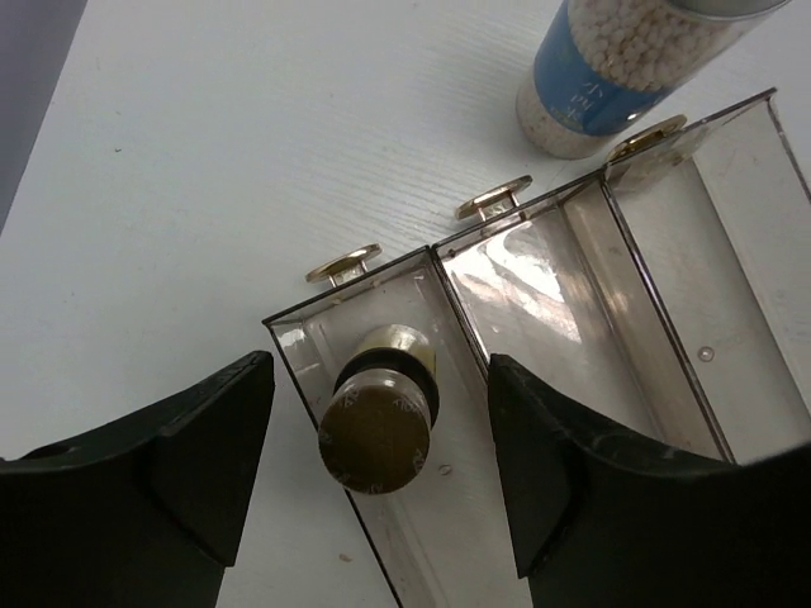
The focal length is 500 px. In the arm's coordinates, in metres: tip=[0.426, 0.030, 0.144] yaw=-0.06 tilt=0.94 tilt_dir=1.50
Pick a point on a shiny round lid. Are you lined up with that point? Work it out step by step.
Shiny round lid: at (375, 423)
Where the gripper would land, going straight down: (378, 364)
Error right in the image ≈ 0.001 m
Error up in the image ≈ -0.013 m
Image right, in the arm's axes = (cos(yaw), sin(yaw)) = (cos(-0.06), sin(-0.06)) = (0.998, -0.060)
Image up, in the arm's axes = (-sin(yaw), cos(yaw)) = (0.060, 0.998)
Move = error right * image right + error up * image up = 0.001 * (0.998, -0.060) + (-0.013) * (0.060, 0.998) = (0.000, -0.013) m
Goal = tip + move = (0.426, 0.030) + (0.000, -0.013) = (0.426, 0.017) m
Distance to move = sqrt(0.000^2 + (-0.013)^2) = 0.013 m
Lined up (within 0.02 m)? 0.013 < 0.02, so yes
